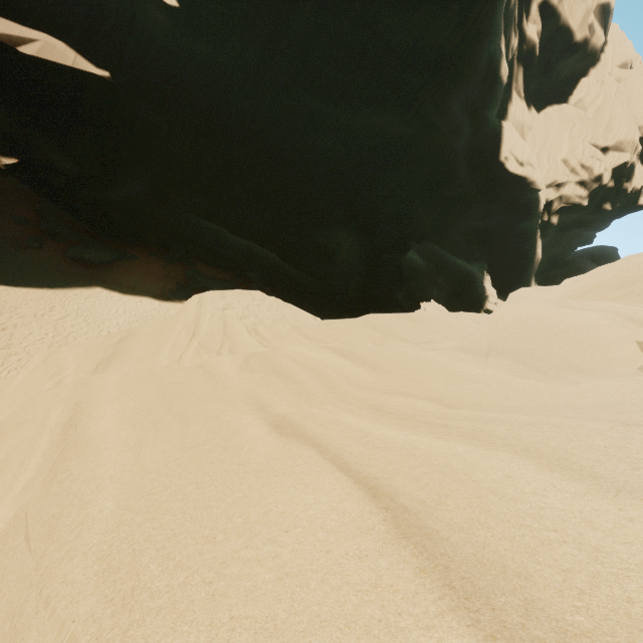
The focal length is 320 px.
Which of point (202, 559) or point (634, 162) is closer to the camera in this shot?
point (202, 559)

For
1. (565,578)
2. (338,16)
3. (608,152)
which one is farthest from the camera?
(608,152)

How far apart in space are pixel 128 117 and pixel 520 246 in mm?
48537

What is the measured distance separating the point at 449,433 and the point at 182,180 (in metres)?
28.2

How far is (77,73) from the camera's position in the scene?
776 inches

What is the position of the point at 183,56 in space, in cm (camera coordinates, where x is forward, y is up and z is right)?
(2081, 1714, -894)

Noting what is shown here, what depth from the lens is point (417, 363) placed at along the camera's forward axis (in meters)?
4.56

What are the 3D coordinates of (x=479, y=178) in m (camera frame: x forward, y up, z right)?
(37.50, 16.70, 18.46)

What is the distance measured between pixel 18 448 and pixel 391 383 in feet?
19.1

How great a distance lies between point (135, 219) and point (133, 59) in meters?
10.5

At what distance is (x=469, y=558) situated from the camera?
1.06 metres

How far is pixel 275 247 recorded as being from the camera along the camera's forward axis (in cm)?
2864

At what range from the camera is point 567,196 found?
148 ft

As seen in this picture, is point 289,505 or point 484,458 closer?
point 289,505

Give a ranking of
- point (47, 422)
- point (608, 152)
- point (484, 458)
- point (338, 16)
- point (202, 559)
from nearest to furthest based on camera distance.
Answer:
point (202, 559) < point (484, 458) < point (47, 422) < point (338, 16) < point (608, 152)

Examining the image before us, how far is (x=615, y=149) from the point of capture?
151 ft

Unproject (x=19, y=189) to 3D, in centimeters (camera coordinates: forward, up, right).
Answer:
(2761, 1135, -2593)

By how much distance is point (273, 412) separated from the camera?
11.4 feet

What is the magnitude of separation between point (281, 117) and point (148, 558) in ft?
96.5

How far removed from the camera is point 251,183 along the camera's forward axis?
85.6 feet

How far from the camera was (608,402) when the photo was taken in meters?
2.38

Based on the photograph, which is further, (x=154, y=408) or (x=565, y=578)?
(x=154, y=408)

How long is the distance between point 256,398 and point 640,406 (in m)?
3.49
